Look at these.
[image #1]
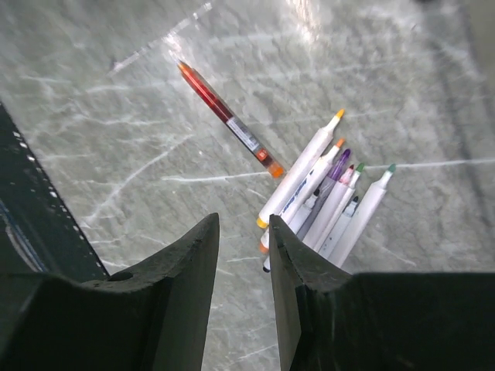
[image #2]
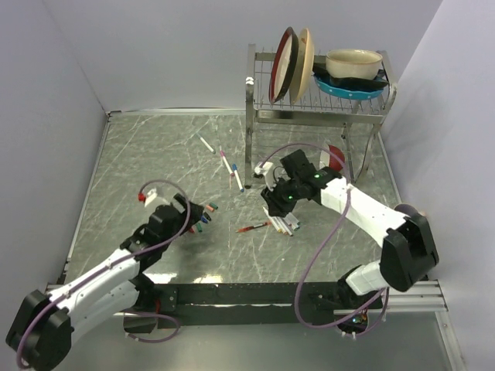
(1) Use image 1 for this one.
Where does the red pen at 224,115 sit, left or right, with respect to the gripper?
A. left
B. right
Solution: A.
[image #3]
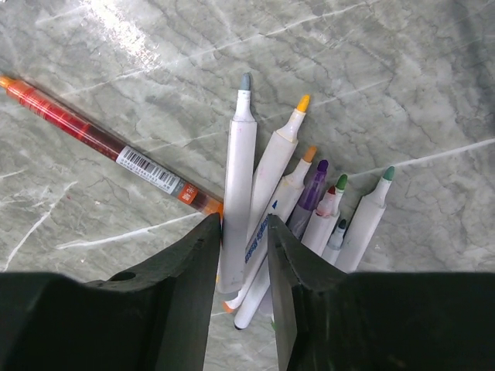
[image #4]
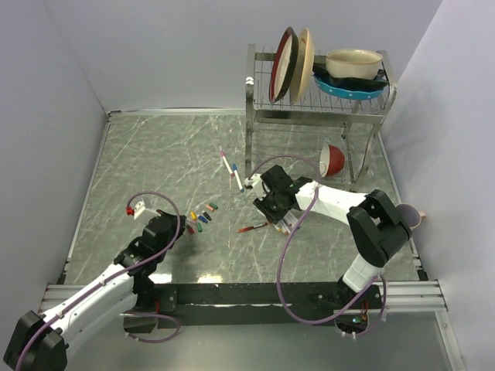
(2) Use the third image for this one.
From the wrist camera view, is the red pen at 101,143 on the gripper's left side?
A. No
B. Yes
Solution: B.
